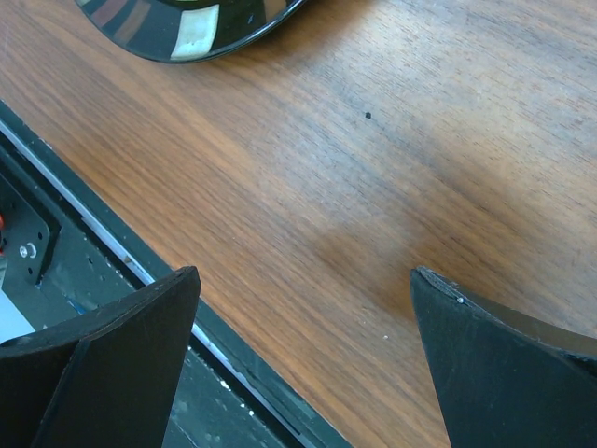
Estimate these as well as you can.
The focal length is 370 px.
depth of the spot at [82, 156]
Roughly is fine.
about 274 mm
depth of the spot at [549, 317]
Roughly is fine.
about 156 mm
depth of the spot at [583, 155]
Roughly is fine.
about 141 mm
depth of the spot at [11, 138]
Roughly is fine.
about 317 mm
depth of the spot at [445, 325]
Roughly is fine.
about 113 mm
